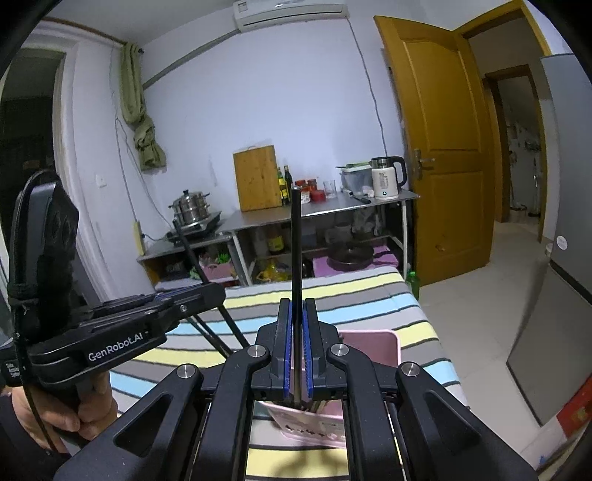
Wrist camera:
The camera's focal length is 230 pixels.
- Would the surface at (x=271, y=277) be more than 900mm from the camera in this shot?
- yes
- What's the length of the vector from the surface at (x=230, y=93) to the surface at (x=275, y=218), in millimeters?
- about 1037mm
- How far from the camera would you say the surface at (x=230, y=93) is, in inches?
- about 53.1in
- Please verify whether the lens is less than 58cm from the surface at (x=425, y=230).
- no
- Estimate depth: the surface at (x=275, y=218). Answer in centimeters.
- about 128.2cm
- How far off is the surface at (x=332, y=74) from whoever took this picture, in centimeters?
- about 127.7cm
